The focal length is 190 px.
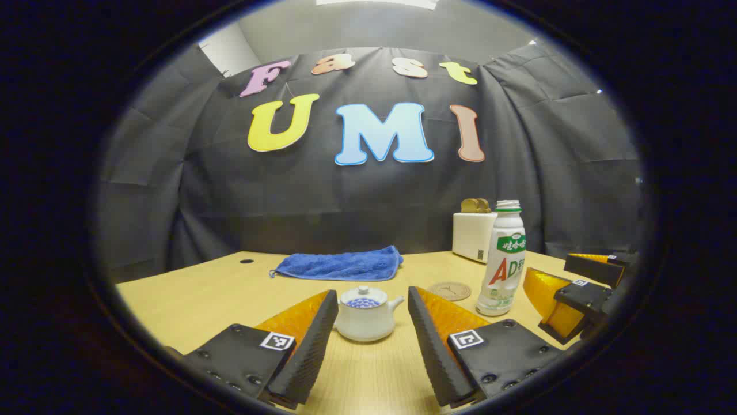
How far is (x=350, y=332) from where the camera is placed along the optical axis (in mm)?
197

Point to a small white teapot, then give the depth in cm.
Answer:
(366,316), 19.9 cm

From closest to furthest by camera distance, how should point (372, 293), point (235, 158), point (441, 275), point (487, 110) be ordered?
point (372, 293)
point (441, 275)
point (235, 158)
point (487, 110)

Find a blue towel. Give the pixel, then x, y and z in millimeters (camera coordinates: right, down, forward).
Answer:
[339, 265], at (-94, 174, 509)

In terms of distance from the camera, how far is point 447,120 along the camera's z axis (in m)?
0.712

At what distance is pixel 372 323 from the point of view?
198 millimetres

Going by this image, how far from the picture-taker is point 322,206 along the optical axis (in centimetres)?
69.9

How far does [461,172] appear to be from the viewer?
722 millimetres

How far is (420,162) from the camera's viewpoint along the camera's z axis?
0.707 meters

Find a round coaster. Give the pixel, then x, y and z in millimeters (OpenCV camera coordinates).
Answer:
(449, 290), at (171, 197, 354)

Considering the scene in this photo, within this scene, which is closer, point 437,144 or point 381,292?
point 381,292

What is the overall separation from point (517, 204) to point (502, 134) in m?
0.827

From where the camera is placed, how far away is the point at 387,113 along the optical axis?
71.2cm

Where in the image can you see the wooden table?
[201,300]

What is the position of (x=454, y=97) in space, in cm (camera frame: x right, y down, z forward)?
(41.8, -66.7, 71.5)

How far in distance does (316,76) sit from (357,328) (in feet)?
3.807

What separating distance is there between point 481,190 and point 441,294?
60.6cm

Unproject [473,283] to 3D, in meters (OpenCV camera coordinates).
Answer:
(0.241, 0.197, 0.370)

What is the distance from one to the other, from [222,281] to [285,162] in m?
0.562

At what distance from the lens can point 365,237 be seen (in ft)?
2.346

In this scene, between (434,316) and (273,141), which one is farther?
(273,141)

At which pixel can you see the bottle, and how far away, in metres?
(502, 259), 0.208 metres
